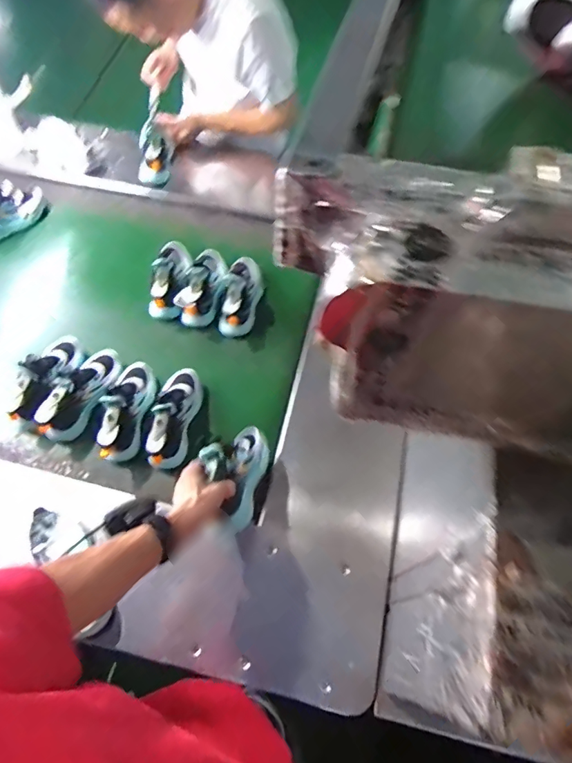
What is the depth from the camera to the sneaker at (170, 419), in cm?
92.5
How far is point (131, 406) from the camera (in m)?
0.895
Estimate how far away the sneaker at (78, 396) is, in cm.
95.9
